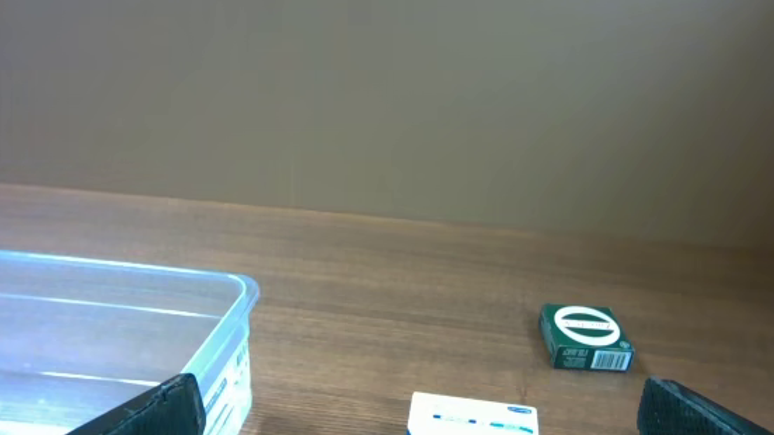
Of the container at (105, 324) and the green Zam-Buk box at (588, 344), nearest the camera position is the container.
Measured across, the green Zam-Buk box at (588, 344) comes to 7.0 cm.
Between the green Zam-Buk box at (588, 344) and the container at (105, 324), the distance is 35.0 cm.
